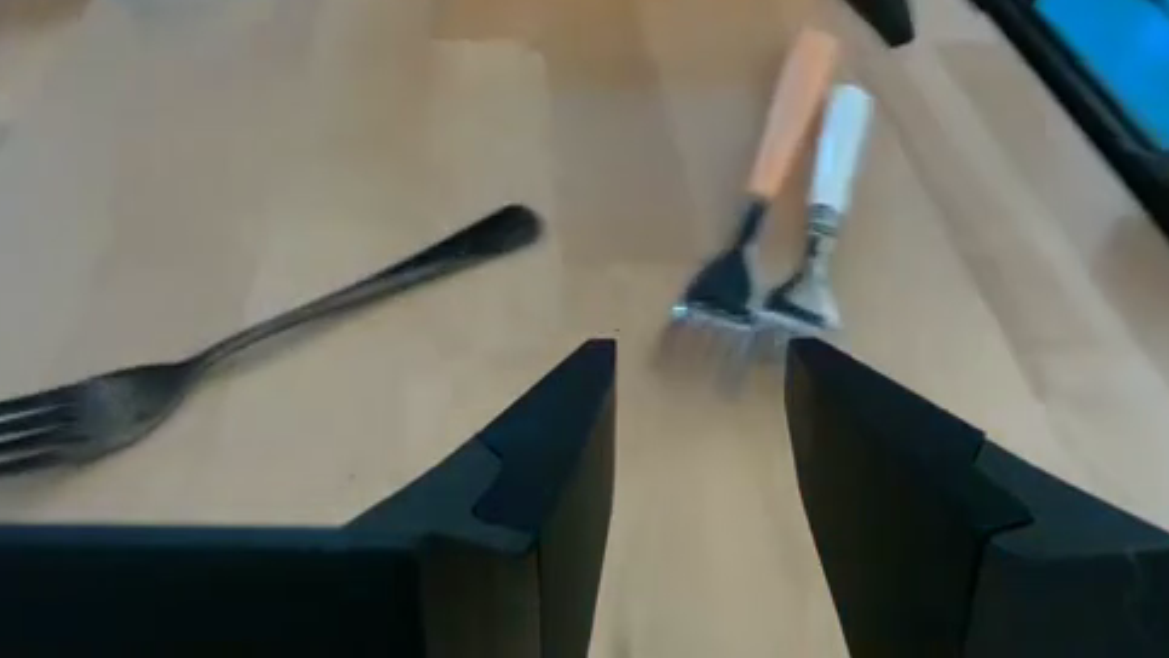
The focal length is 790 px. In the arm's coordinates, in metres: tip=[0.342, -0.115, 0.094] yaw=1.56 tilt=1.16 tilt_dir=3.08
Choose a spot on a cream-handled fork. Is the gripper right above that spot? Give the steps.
Cream-handled fork: pixel (824, 204)
Where the gripper would land: (613, 633)
Offset right in the picture ≈ 0.072 m
Offset up in the picture ≈ 0.146 m
Picture right, in the arm's axes = (cos(yaw), sin(yaw)) = (cos(1.56), sin(1.56)) = (0.011, 1.000)
Picture up, in the arm's axes = (-sin(yaw), cos(yaw)) = (-1.000, 0.011)
Move = offset right · picture right + offset up · picture up = 0.072 · (0.011, 1.000) + 0.146 · (-1.000, 0.011) = (-0.145, 0.074) m
Goal = tip + move = (0.342, -0.115) + (-0.145, 0.074) = (0.197, -0.041) m
Distance to move = √((-0.145)² + 0.074²) = 0.163 m
Lined up (within 0.02 m)? 0.163 ≥ 0.02, so no
